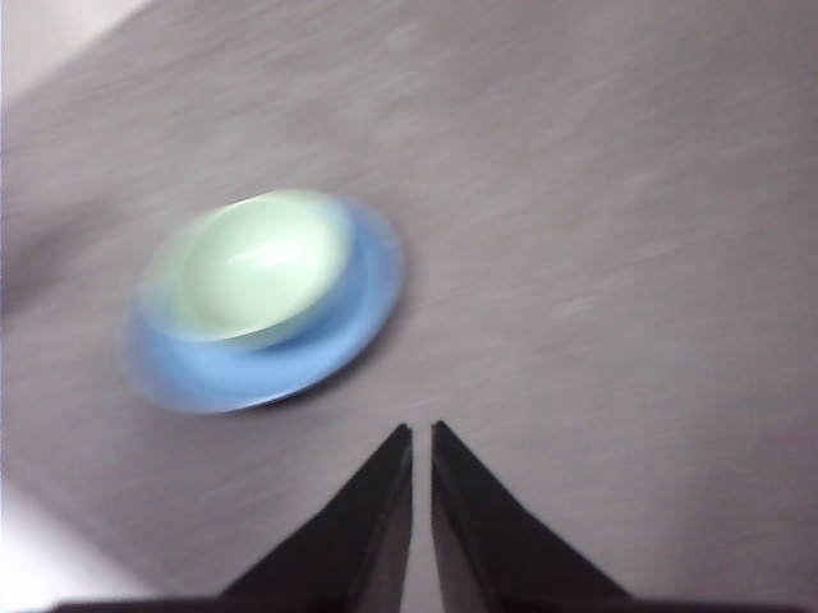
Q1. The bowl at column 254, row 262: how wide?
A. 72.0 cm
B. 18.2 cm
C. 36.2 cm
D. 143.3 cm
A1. B

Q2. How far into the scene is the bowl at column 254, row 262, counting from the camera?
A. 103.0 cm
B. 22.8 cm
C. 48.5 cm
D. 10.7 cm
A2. C

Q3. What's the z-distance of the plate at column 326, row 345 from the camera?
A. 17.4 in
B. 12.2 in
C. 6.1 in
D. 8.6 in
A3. A

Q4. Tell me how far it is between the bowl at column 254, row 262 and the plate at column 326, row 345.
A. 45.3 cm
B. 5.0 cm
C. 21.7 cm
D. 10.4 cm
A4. D

